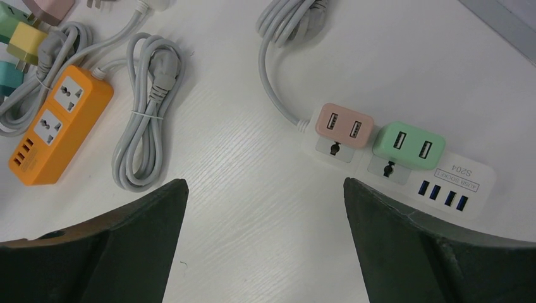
[request] If the gripper is at the image centre, which way, left or right, must it move in the image to get away from the white power strip?
[reply] left
[request] If the gripper moved sideways into the teal plug seen at (12, 76), which side of the gripper, left or right, would trail behind the contact, as the camera sees it?
[reply] right
[request] If the teal plug seen at (12, 76) were moved to exactly where the green plug seen at (408, 145) is, would it look bigger in the photo?
[reply] yes
[request] When rendering a z-buffer whose values increase with distance from the camera, which has the smaller value, the white power strip or the teal plug seen at (12, 76)?
[reply] the white power strip
[request] To reach the teal plug seen at (12, 76) from the image centre, should the gripper move towards or away from the image's left edge?
[reply] towards
[request] With scissors working up from the picture's bottom, which of the white power strip or the teal plug seen at (12, 76) do they reach first?
[reply] the white power strip
